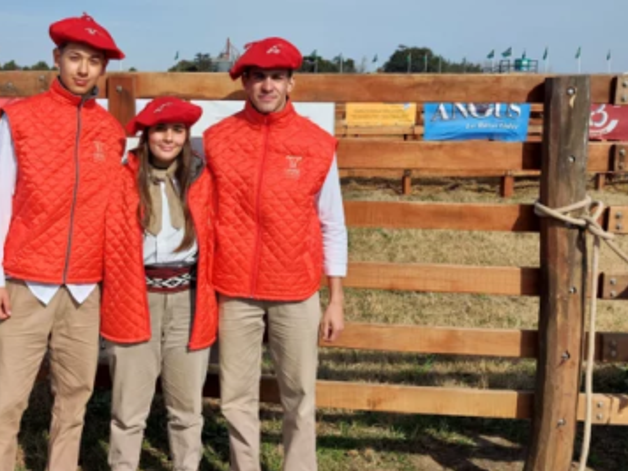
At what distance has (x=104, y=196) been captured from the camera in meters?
3.38

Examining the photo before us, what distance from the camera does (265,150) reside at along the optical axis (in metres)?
3.42

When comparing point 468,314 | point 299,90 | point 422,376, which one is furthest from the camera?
point 468,314

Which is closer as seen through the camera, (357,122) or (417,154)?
(417,154)

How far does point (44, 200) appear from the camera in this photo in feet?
10.7

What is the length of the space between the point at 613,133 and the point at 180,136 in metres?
13.7

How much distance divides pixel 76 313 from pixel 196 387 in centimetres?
60

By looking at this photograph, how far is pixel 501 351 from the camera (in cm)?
416

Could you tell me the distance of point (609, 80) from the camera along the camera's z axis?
12.9 ft

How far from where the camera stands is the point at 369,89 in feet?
12.9

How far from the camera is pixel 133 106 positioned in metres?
3.98

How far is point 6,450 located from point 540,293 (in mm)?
2450

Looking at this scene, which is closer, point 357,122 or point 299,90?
point 299,90

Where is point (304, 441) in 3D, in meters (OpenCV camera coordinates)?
(-0.05, 0.89, 3.74)

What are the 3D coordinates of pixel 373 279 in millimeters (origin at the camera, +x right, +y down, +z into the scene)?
(268, 207, 4119)

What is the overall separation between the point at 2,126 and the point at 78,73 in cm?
37

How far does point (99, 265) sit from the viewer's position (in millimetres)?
3431

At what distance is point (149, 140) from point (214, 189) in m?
0.34

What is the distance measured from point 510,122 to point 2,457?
43.6 feet

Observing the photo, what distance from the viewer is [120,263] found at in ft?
11.0

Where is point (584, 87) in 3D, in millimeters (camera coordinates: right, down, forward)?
(1110, -621, 3773)

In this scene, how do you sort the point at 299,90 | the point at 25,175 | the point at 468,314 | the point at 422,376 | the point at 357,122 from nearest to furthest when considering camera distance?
the point at 25,175, the point at 299,90, the point at 422,376, the point at 468,314, the point at 357,122
